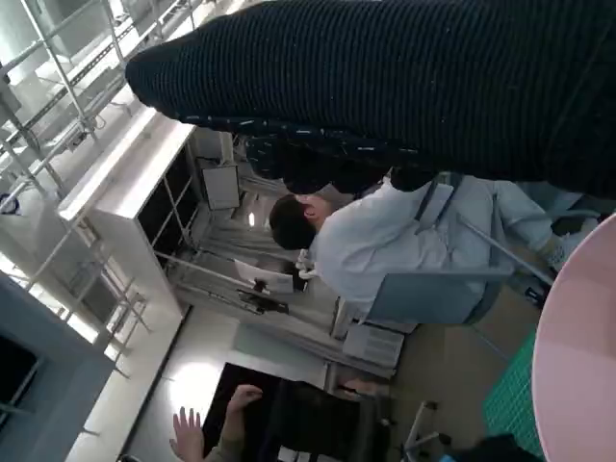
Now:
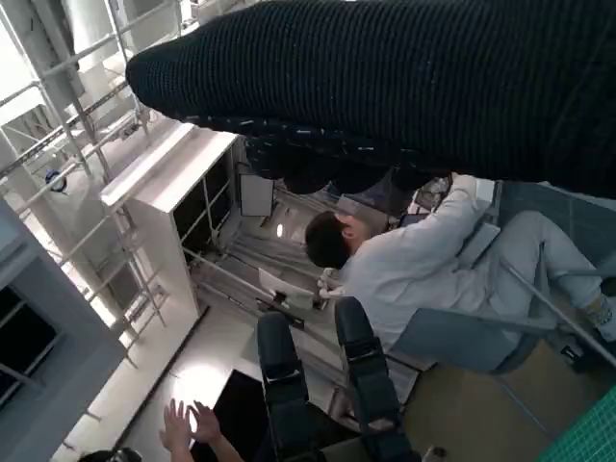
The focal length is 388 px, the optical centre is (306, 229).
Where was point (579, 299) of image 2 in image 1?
[534, 242]
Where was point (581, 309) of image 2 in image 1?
[537, 251]
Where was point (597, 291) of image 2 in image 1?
[549, 232]
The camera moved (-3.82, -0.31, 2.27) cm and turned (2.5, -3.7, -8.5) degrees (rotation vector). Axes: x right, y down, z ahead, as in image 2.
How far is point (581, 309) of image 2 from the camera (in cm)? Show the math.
Match in image 1: (537, 251)
Lens distortion: small
With the camera's turn undone = (537, 251) rotated by (-2.5, 3.7, 8.5) degrees = (566, 307)
Parallax in x = 566 - 581 = -15 px
Pixels from centre = 566 - 306 = 260 px
Depth = (focal length × move right - pixels from centre × move ahead) / parallax = (388 × (-3.82) - 260 × 2.27) / (-15) = (-1482.16 - 590.2) / (-15) = -2072.36 / (-15) = 138.2 cm
